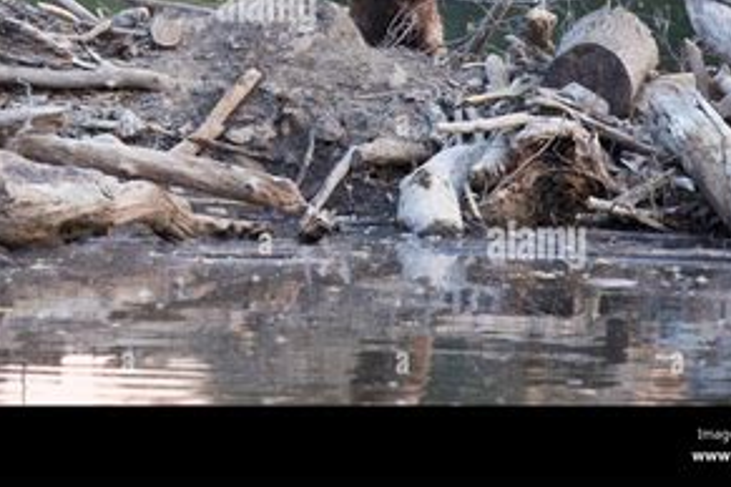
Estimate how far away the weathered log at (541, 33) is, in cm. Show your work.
Edge pixels: (542, 5), (542, 52)
Actual size ≈ 28.4 cm
Apparent size = 52 - 5 = 47 px
Focal length ≈ 3040 px
Distance from the camera = focal length · actual size / apparent size = 3040 · 28.4 / 47 = 1836.9 cm
